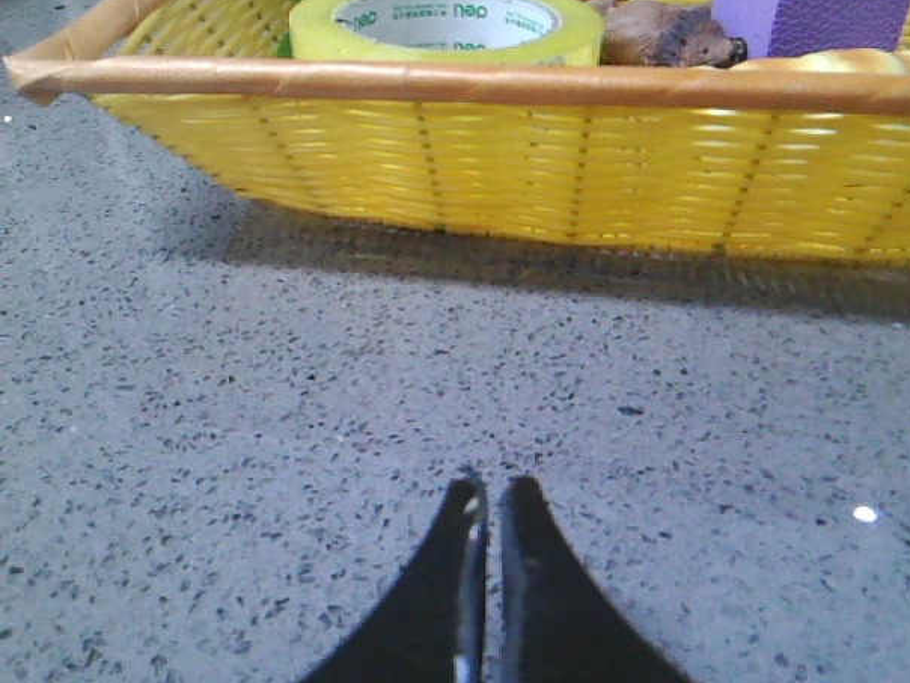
The depth of the purple block seen at (814, 12) is 12.1 inches.
The sideways and vertical offset from the gripper's axis to the purple block seen at (814, 12) is 5.4 inches to the right and 3.4 inches up.
